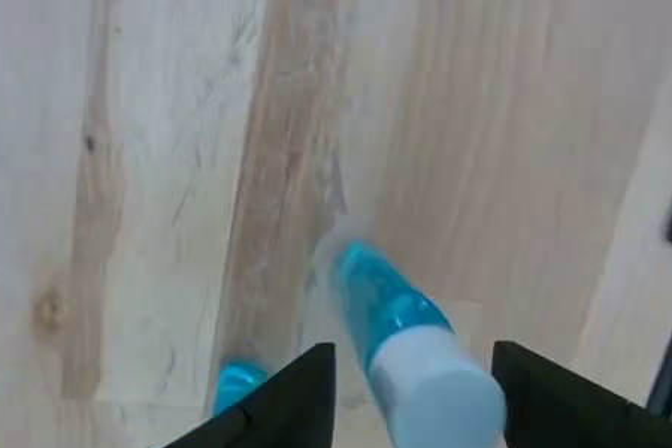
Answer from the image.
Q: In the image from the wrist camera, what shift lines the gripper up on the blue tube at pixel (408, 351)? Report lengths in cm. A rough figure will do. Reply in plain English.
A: It needs 0 centimeters left and 1 centimeter up.
